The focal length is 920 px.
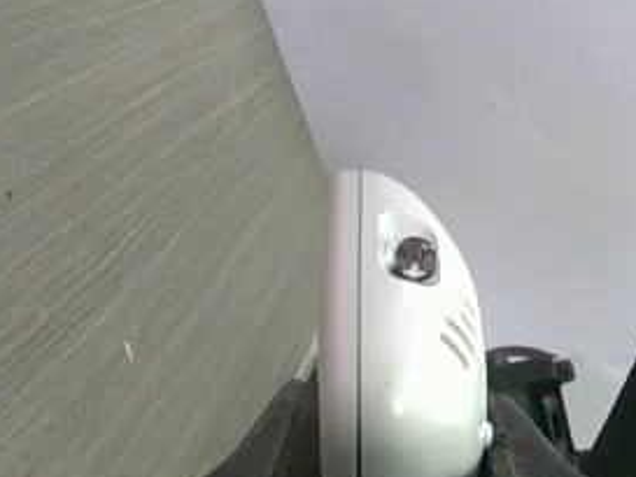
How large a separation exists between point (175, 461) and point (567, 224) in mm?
445

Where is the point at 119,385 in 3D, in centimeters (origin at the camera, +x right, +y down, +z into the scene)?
(-7.7, 5.8, 37.0)

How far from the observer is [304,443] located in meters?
0.117

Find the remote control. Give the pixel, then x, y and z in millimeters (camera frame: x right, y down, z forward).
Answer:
(401, 406), at (10, 19, 102)

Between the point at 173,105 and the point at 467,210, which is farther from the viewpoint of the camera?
the point at 467,210

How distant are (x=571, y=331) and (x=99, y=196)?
494 mm

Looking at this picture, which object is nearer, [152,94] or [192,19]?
[152,94]

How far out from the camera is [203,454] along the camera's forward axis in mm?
417

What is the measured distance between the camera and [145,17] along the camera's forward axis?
0.485m

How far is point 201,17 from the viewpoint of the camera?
21.97 inches

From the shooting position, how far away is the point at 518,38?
685mm

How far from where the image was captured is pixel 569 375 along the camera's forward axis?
0.442m

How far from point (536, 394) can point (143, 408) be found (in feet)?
0.609

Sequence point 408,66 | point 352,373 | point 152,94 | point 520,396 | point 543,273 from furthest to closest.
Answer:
point 543,273 → point 408,66 → point 152,94 → point 520,396 → point 352,373

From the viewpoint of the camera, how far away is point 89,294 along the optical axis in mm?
367

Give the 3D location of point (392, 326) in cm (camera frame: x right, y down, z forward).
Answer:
(0.9, 1.0, 10.4)

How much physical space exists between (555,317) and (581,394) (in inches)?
12.69

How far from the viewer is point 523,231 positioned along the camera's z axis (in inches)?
29.27
